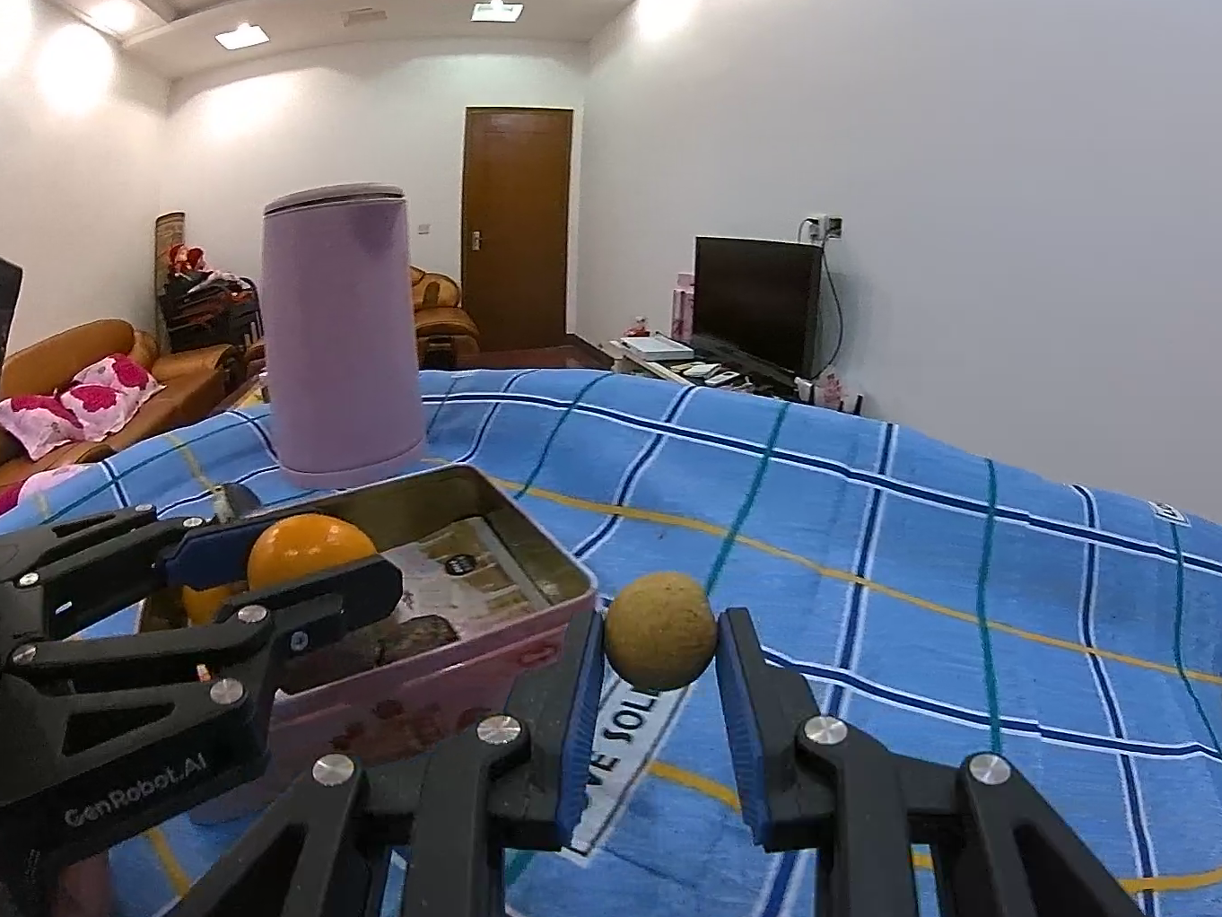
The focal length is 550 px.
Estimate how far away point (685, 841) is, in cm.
15.6
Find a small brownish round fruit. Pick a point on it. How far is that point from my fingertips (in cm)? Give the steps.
Where the fingertips would meet: at (659, 635), depth ≈ 12.9 cm
Small brownish round fruit: at (660, 641), depth ≈ 11.2 cm
Ahead = object depth − fingertip depth = 11.2 − 12.9 = -1.7 cm
Right of the fingertips ≈ 0.0 cm
Down from the fingertips ≈ -0.3 cm
Distance = √(ahead² + right² + down²) = √((-1.7)² + 0.0² + (-0.3)²) = 1.7 cm
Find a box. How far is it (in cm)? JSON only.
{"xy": [560, 556], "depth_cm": 23.6}
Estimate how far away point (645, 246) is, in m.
3.022
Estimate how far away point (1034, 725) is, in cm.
19.0
